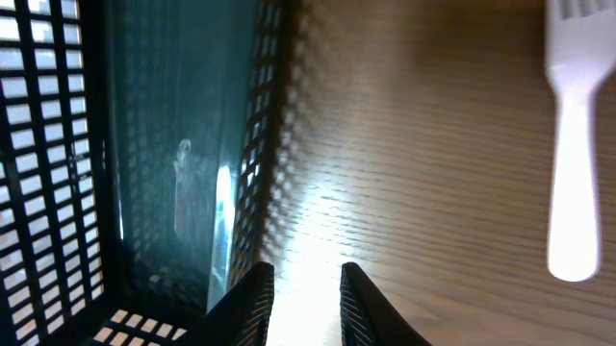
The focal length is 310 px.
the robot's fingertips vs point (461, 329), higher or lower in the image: Higher
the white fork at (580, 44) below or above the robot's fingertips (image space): Above
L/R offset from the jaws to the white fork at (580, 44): 117 millimetres right
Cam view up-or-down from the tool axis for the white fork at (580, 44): Up
